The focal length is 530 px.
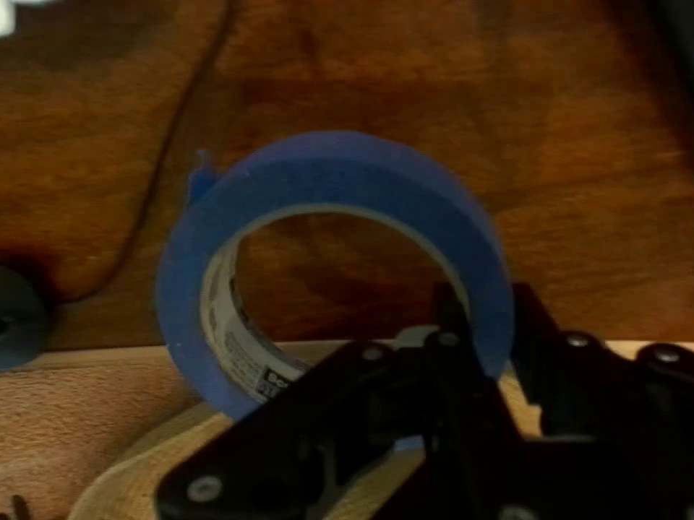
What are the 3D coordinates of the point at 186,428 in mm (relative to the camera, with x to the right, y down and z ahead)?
(-79, 83, 266)

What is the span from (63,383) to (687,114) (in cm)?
32.8

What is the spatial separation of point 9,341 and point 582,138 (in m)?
0.277

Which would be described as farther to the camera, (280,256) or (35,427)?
(35,427)

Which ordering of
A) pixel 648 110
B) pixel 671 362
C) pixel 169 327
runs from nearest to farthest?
pixel 671 362, pixel 169 327, pixel 648 110

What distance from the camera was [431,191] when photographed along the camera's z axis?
0.427 ft

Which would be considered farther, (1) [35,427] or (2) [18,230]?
(1) [35,427]

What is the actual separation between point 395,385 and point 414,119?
142mm

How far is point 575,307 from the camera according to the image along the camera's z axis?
0.916 feet

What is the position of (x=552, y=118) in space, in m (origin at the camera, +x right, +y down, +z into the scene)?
(0.091, -0.063, 0.229)

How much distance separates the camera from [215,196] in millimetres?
135

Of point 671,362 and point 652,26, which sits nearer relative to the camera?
point 671,362

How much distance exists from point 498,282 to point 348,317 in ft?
0.467

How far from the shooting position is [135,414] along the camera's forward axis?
29.2 cm

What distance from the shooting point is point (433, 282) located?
269mm

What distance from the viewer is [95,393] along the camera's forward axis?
285mm

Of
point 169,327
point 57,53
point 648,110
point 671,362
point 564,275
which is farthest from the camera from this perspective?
point 564,275

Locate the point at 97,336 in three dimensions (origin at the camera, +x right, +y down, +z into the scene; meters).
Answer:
(-0.123, 0.038, 0.272)

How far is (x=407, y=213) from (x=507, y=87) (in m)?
0.121

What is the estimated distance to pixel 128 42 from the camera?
208 mm

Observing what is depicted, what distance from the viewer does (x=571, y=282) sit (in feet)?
0.890

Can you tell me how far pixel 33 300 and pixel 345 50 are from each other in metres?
0.178

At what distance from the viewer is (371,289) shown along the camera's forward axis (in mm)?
270
